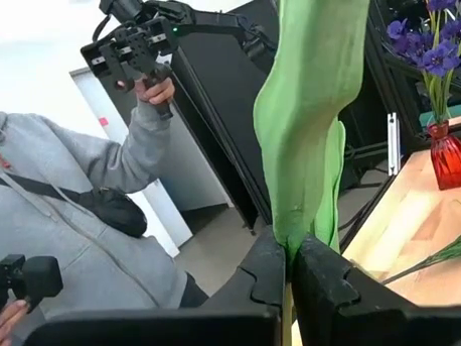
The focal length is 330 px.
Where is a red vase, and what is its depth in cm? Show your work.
Pixel: (451, 162)
Edges: (441, 124), (458, 186)
Span in the image = sqrt((458 - 441)**2 + (186 - 124)**2) = 64 px
Physical span ~ 10.9 cm
Distance from the camera = focal length * physical span / span in the image = 330 * 10.9 / 64 = 56.2 cm
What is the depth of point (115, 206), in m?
0.68
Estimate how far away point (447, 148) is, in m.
0.54
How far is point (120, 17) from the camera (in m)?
0.64
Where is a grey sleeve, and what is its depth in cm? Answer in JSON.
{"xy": [120, 166], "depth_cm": 75.3}
